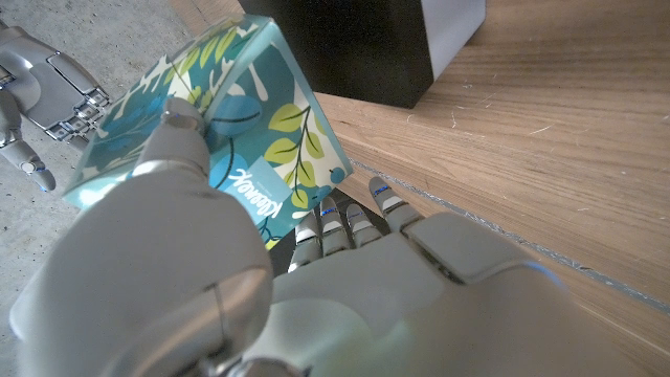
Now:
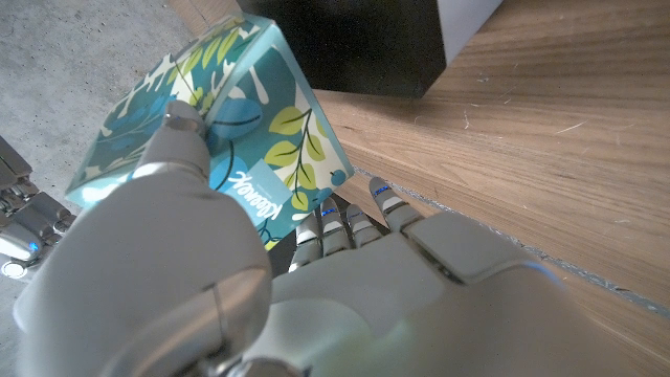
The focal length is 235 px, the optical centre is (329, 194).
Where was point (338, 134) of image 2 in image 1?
[335, 128]
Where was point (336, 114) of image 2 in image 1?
[333, 109]
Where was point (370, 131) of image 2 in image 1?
[365, 126]
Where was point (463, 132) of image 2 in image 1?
[451, 130]
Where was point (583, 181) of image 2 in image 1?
[551, 175]
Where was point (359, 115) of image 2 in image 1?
[356, 111]
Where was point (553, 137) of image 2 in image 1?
[526, 137]
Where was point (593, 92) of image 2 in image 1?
[556, 101]
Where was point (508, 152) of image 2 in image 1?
[489, 149]
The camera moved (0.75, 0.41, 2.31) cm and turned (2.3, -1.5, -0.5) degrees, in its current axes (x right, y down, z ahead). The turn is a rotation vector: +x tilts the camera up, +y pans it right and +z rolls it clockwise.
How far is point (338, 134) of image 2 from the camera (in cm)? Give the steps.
In image 1: (335, 128)
Lens distortion: small
Without the rotation = (335, 128) rotated by (-2.3, 1.5, 0.5) degrees = (342, 138)
Shift in x = 342 - 338 = 4 px, too small to triangulate
Depth ≈ 46.5 cm
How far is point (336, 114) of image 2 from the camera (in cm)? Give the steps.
In image 1: (333, 109)
Lens distortion: small, but non-square pixels can throw off triangulation
Depth ≈ 40.8 cm
